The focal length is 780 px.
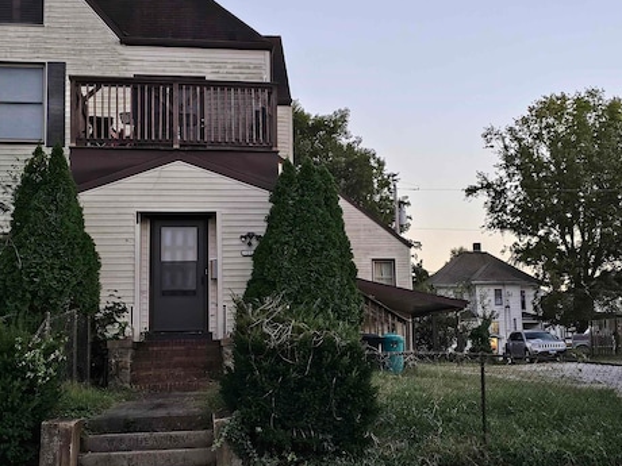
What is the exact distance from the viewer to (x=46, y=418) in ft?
24.5

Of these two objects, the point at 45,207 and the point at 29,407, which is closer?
the point at 29,407

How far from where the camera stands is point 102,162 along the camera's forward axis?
1310 cm

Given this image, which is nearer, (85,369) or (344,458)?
(344,458)

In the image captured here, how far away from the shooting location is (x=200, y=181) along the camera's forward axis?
12.8 m

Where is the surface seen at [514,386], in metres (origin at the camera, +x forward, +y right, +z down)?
(9.56, 2.49, 1.88)

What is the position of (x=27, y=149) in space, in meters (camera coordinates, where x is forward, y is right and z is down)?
(14.31, -5.21, -1.54)

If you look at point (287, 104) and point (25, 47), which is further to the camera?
point (287, 104)

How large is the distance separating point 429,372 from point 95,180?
615 cm

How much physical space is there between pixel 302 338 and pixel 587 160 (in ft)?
123

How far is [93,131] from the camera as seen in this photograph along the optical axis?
13.5 m

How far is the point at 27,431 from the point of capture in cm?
718

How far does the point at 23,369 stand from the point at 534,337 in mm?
31519

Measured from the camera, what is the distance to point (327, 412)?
24.3ft

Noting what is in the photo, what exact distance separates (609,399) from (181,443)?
481cm

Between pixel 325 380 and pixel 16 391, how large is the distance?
284 cm

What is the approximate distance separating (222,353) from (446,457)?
4.82 m

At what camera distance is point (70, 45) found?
14.8 m

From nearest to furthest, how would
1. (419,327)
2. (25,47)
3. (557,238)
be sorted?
(25,47) → (419,327) → (557,238)

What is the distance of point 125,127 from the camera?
14.3 m

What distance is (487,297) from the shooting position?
2208 inches

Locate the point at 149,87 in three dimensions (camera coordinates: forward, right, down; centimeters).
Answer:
(1328, -277, -250)

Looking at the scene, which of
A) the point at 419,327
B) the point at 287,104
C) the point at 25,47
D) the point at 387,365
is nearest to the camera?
the point at 387,365
